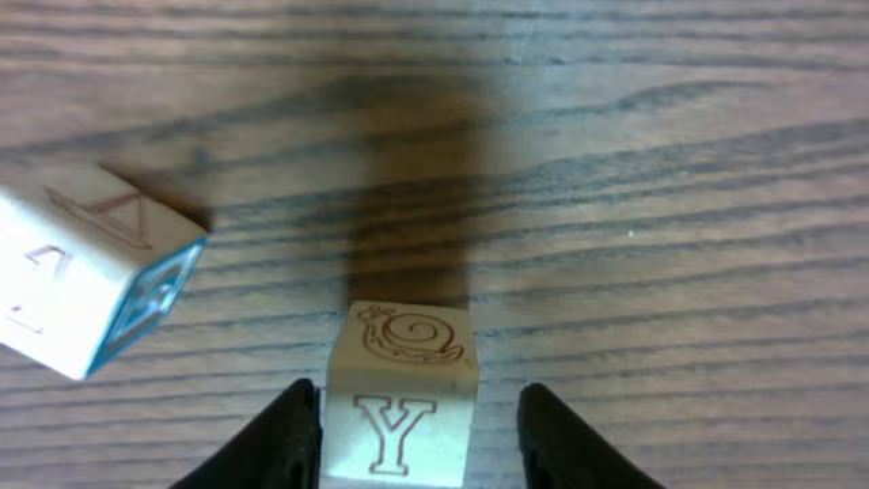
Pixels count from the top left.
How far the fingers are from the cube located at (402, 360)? 1.4 cm
